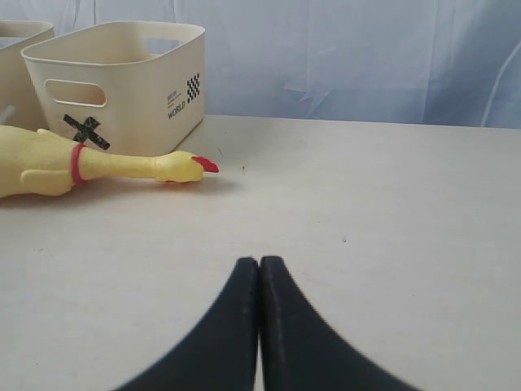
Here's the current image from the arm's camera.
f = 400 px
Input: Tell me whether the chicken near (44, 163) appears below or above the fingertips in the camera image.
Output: The chicken near (44, 163) appears above the fingertips in the camera image.
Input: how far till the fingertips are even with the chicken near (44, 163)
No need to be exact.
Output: Looks like 0.33 metres.
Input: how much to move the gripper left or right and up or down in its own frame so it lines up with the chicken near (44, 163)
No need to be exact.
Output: Move 0.23 metres to the left and 0.07 metres down.
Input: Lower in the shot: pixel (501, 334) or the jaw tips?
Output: Pixel (501, 334) is lower in the shot.
